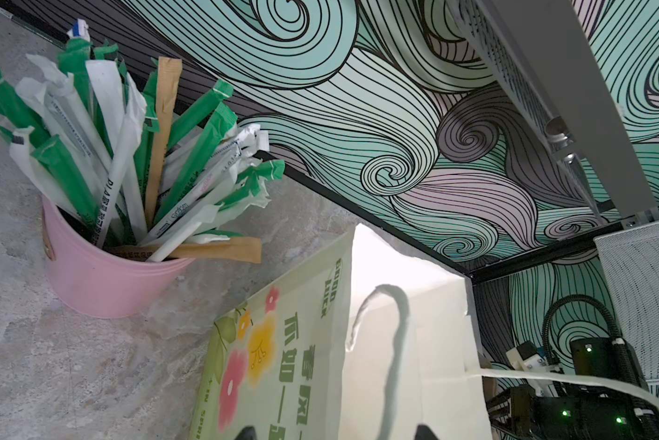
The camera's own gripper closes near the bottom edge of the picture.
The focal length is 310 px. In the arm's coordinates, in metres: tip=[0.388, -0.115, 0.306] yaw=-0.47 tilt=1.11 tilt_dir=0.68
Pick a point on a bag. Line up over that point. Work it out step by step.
Bag: at (284, 383)
Going straight down, the gripper lands at: (136, 433)
Error right in the picture ≈ 0.041 m
Error up in the picture ≈ 0.026 m
Picture right, in the arm's axes = (cos(yaw), sin(yaw)) = (cos(-0.47), sin(-0.47)) = (0.892, -0.453)
Picture up, in the arm's axes = (-sin(yaw), cos(yaw)) = (0.453, 0.892)
Move = error right × picture right + error up × picture up = 0.041 × (0.892, -0.453) + 0.026 × (0.453, 0.892) = (0.048, 0.005) m
New position = tip + move = (0.388, -0.115) + (0.048, 0.005) = (0.436, -0.110) m
Distance to move = √(0.048² + 0.005²) = 0.048 m
Lined up already (within 0.02 m)? 0.048 ≥ 0.02, so no
